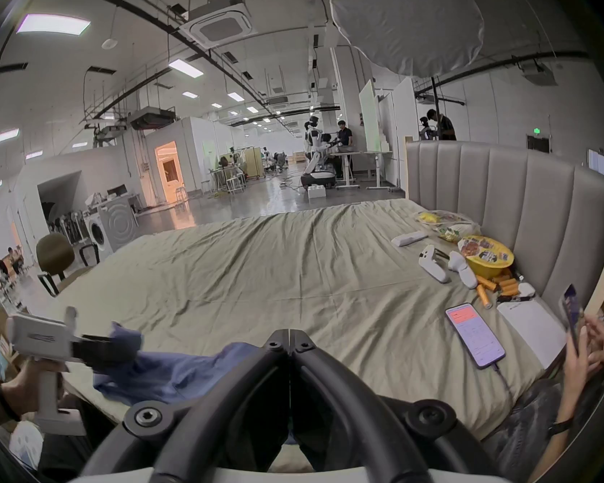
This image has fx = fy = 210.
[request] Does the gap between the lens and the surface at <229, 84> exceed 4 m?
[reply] Yes
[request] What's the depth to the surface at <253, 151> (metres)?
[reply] About 6.728 m
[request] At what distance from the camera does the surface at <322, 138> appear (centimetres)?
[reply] About 383.2 cm
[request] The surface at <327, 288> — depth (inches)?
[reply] About 19.9 in
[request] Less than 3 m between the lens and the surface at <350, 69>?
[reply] No
